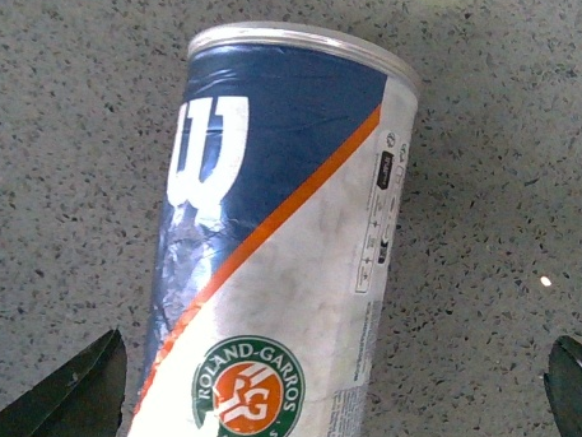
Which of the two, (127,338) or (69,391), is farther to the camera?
(127,338)

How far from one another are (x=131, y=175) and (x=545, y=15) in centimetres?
17.3

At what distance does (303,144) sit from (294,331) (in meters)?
0.046

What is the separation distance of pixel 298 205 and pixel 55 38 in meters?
0.148

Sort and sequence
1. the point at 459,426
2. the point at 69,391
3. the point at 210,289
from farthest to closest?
the point at 459,426 → the point at 210,289 → the point at 69,391

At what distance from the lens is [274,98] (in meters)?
0.125

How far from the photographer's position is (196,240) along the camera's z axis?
12.7cm

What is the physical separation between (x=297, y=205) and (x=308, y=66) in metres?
0.034

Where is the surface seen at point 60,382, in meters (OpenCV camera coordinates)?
(-0.037, 0.027, 0.081)

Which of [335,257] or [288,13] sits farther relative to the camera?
[288,13]

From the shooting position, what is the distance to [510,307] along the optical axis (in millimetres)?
190

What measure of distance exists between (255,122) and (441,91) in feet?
0.333

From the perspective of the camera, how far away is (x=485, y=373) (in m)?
0.189

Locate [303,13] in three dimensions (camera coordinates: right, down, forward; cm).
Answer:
(0.5, -8.1, 20.2)

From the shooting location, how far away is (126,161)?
7.93 inches

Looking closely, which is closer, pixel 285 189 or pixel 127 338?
pixel 285 189

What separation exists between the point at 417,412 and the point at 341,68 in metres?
0.132

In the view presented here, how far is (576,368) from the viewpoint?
89 mm

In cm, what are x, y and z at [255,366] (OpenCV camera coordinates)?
(-0.9, 3.6, 12.2)

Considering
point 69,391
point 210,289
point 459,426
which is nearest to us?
point 69,391

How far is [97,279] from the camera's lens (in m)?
0.198

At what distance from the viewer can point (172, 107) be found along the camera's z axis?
20.2cm

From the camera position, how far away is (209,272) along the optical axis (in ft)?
0.409
